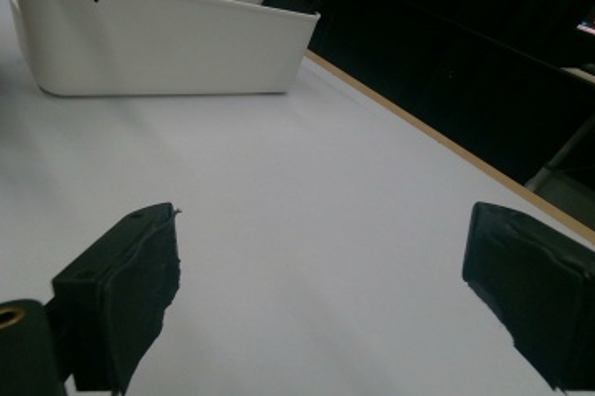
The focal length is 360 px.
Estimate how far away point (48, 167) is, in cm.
22.7
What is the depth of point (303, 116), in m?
0.406
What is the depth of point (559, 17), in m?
1.299
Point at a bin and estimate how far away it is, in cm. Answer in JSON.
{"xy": [161, 45], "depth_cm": 30.6}
